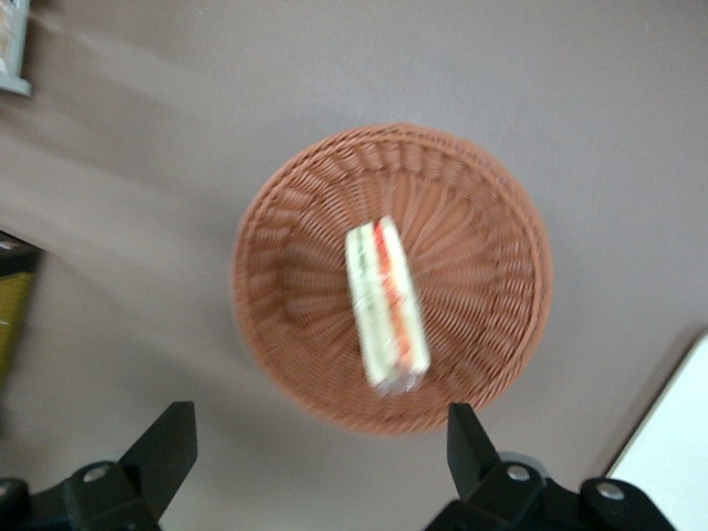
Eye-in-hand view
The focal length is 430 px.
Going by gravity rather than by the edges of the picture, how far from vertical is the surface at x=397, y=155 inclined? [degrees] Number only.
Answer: 32
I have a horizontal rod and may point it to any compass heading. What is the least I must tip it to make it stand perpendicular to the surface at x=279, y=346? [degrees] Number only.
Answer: 37
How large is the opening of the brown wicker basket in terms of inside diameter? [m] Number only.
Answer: 0.274
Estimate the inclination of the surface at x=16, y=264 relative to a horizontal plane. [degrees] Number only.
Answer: 87
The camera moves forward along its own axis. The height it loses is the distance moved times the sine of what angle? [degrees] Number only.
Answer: 79
